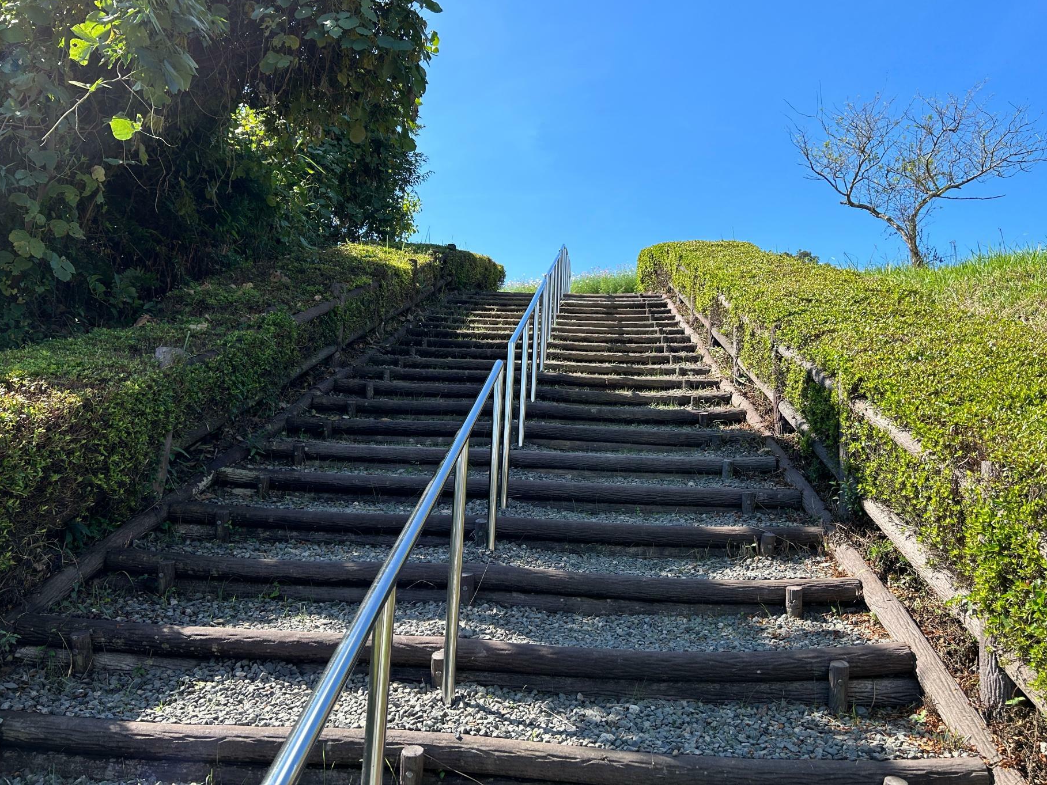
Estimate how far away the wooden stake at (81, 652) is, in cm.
348.0
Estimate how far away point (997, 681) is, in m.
3.035
